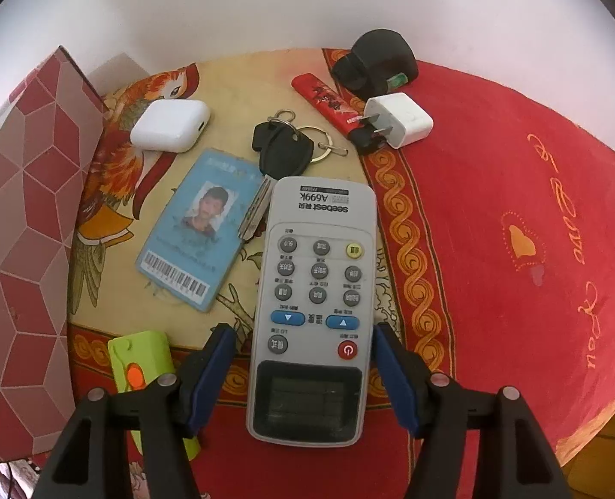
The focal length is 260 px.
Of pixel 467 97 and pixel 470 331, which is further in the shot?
pixel 467 97

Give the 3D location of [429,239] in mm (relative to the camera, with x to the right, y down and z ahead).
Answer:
(70, -6, 137)

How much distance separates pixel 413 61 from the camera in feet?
0.516

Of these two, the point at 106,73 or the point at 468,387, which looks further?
the point at 106,73

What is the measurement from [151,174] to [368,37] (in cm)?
18.7

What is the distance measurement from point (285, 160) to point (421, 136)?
0.094 metres

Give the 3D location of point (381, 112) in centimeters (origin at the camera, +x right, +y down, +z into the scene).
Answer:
(4.8, -8.7, 14.6)

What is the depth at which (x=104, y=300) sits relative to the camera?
0.407 ft

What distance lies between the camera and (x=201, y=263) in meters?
0.128

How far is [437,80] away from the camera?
181 millimetres

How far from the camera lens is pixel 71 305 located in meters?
0.121

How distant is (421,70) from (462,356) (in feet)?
0.771

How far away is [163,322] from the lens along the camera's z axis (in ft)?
0.402

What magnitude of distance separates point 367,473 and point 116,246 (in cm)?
20.2

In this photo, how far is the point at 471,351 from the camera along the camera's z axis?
12.0 centimetres

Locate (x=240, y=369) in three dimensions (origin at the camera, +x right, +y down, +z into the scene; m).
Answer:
(-0.033, 0.059, 0.116)

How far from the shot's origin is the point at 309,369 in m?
0.100

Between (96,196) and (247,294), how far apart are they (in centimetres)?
14.1

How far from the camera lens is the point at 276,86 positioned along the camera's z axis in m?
0.167

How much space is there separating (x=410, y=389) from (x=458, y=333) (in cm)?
7.7
